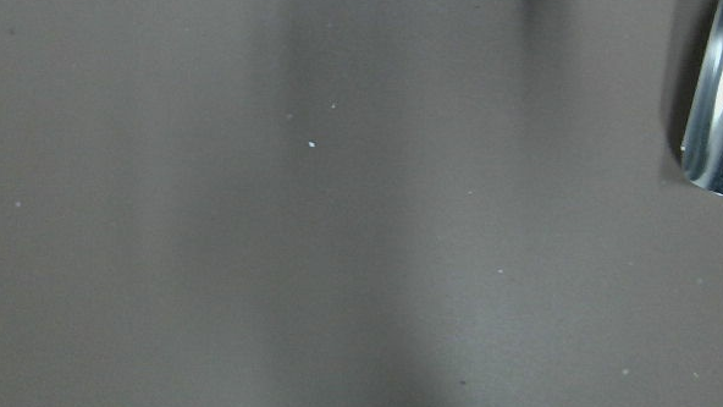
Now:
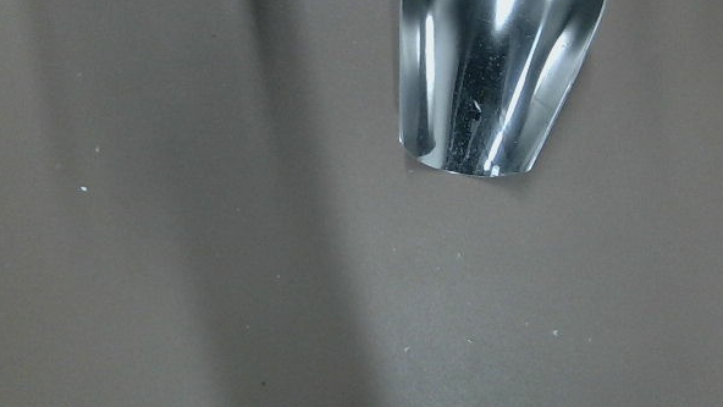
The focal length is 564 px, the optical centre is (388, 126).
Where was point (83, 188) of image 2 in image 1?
[311, 144]
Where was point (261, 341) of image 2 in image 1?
[470, 334]
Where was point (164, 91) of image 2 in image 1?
[415, 56]
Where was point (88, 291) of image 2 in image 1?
[297, 251]
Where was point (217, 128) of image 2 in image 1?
[464, 104]
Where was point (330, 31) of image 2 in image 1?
[603, 20]
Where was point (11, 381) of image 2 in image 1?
[198, 331]
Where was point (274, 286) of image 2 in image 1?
[493, 279]
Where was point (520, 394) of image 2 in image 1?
out of view
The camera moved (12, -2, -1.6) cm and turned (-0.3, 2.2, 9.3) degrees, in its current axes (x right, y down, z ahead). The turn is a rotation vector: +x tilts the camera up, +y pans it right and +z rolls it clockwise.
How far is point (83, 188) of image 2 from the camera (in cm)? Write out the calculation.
Same point in image 1: (311, 144)
Lens distortion: small
Without the rotation = (311, 144) rotated by (0.3, -2.2, -9.3) degrees = (293, 155)
Disparity in x = 293 − 83 = 210 px
Pixels from centre = 293 − 388 = -95 px
Depth = (focal length × move right − pixels from centre × move ahead) ÷ disparity = (564 × 12 − (-95) × (-1.6)) ÷ 210 = (6768 − 152) ÷ 210 = 6616 ÷ 210 = 31.5 cm
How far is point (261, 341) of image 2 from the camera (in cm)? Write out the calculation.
Same point in image 1: (470, 334)
Lens distortion: small
Without the rotation = (470, 334) rotated by (0.3, -2.2, -9.3) degrees = (480, 315)
Disparity in x = 480 − 261 = 219 px
Pixels from centre = 480 − 388 = 92 px
Depth = (focal length × move right − pixels from centre × move ahead) ÷ disparity = (564 × 12 − 92 × (-1.6)) ÷ 219 = (6768 − (-147.2)) ÷ 219 = 6915.2 ÷ 219 = 31.6 cm
